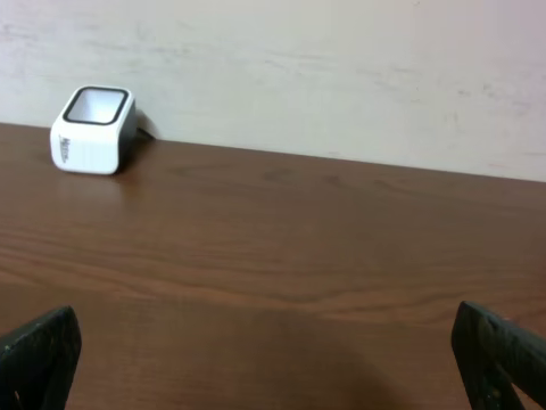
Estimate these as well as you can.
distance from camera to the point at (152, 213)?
41.5 centimeters
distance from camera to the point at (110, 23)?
51.4 centimeters
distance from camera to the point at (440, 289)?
35.5 centimeters
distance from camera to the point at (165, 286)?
32.3 centimeters
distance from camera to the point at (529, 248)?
43.0 centimeters
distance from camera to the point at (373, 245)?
40.6 centimeters
